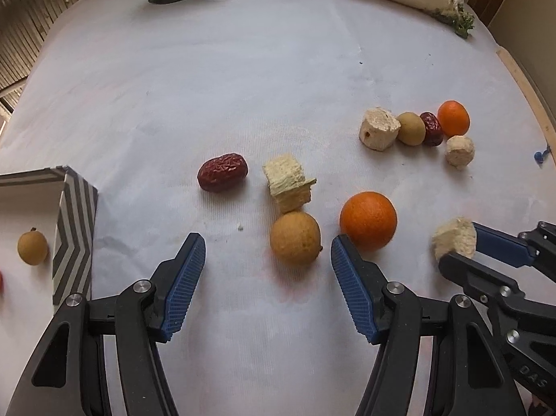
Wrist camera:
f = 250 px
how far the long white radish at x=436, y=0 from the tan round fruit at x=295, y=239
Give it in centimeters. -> 40.9 cm
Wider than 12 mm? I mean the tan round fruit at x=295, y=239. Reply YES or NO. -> YES
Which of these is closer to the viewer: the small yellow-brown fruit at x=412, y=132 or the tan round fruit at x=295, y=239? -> the tan round fruit
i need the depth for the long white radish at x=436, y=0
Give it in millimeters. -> 234 mm
